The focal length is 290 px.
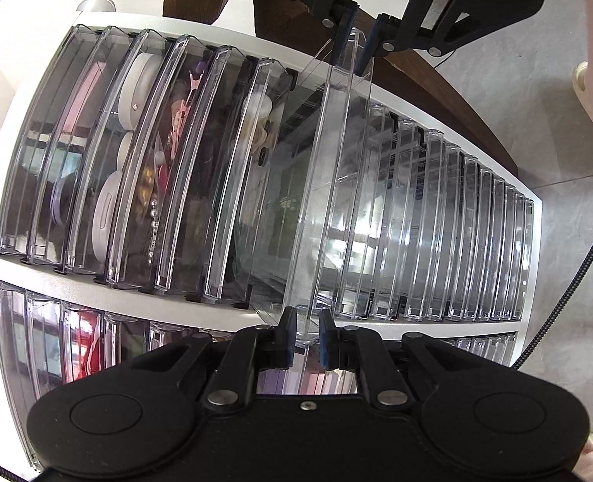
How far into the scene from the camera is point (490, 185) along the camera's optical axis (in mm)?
375

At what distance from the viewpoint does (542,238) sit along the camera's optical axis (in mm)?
447

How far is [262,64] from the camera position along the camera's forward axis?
0.805 ft

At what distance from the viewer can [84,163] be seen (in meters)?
0.196

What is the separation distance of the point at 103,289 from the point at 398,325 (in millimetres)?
300

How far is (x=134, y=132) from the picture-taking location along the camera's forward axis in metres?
0.215

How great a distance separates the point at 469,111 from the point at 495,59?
0.437 meters

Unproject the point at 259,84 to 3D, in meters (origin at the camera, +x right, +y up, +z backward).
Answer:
(-0.036, 0.150, -0.247)

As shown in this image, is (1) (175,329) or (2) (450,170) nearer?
(1) (175,329)

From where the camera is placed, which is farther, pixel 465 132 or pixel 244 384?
pixel 465 132

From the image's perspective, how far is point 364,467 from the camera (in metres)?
0.039

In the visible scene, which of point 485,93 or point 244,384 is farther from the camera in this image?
point 485,93

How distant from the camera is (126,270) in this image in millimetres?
210

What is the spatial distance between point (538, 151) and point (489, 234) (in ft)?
1.086

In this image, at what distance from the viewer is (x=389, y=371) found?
2.80 inches

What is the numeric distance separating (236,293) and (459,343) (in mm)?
327

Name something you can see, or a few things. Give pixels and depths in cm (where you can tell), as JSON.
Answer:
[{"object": "white cabinet", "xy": [119, 299], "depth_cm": 20.4}, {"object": "clear acrylic drawer", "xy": [324, 190]}]

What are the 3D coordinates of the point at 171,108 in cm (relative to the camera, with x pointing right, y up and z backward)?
(-11.3, 11.8, -22.2)
